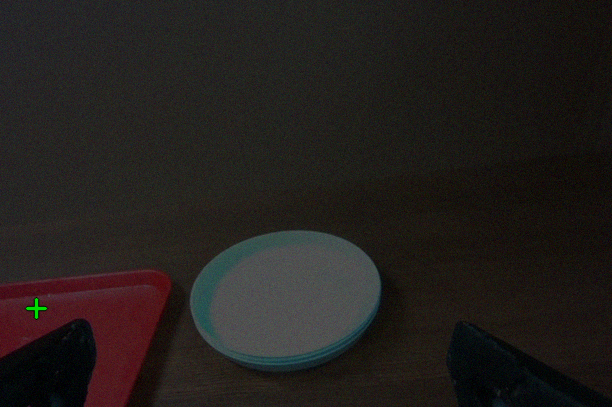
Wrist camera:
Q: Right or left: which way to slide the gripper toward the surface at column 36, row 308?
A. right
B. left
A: B. left
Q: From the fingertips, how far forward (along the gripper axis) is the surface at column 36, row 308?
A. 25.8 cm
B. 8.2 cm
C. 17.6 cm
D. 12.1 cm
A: A. 25.8 cm
